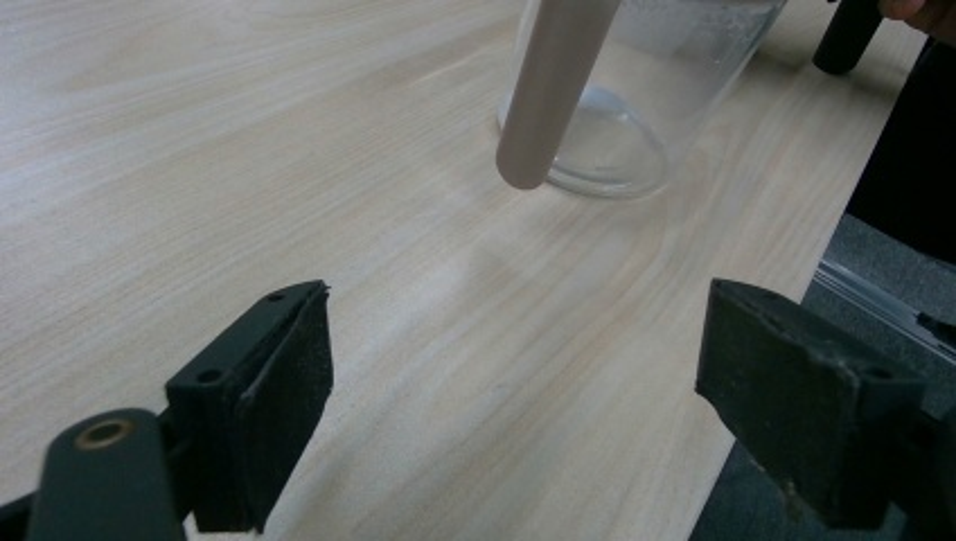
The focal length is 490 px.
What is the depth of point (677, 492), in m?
0.125
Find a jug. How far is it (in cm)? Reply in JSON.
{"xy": [627, 64], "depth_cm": 14.6}
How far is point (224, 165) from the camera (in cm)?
16.5
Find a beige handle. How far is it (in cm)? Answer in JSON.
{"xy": [540, 125], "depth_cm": 13.4}
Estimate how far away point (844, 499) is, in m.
0.063
